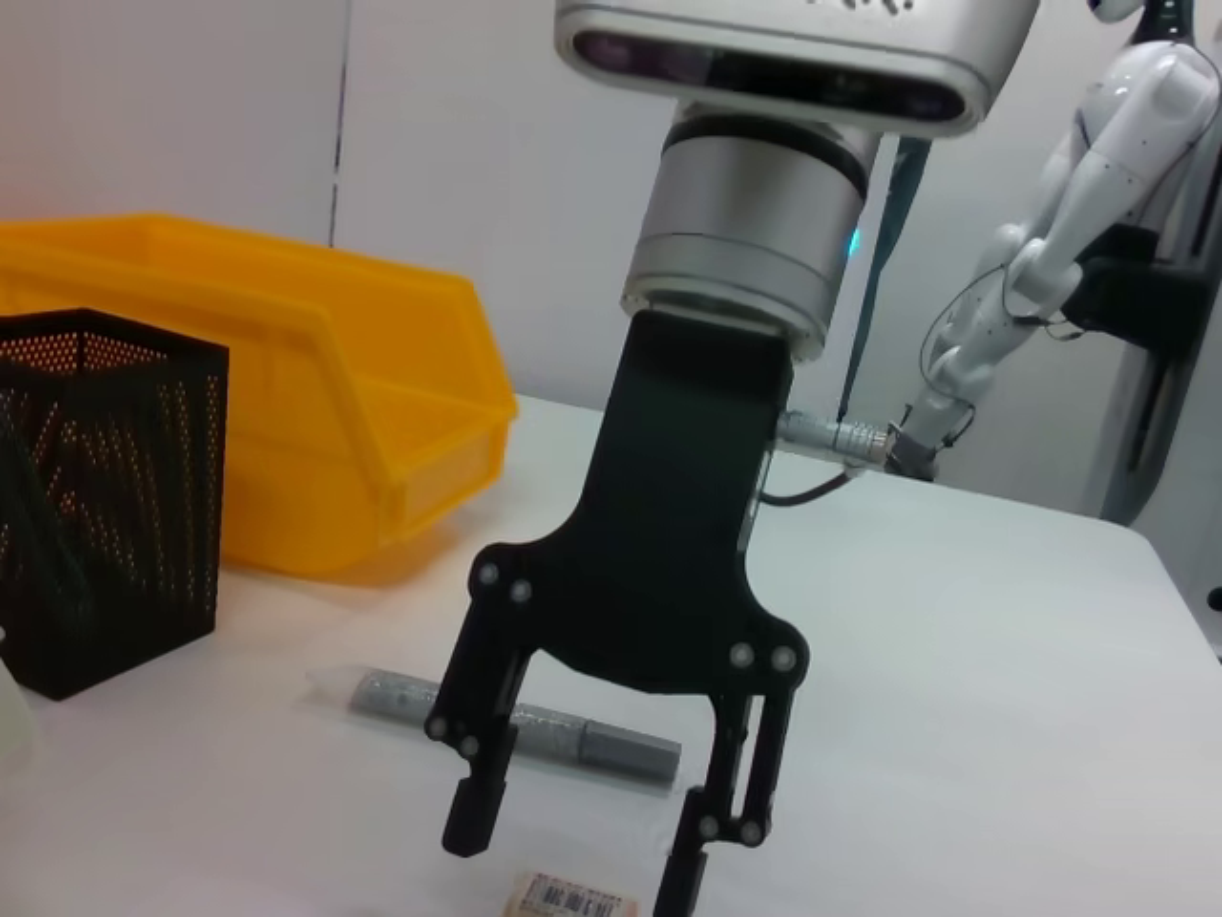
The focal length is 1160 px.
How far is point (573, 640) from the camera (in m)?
0.262
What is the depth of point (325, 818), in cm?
34.3
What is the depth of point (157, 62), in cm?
64.9
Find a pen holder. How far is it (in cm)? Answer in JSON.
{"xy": [96, 497], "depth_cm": 37.2}
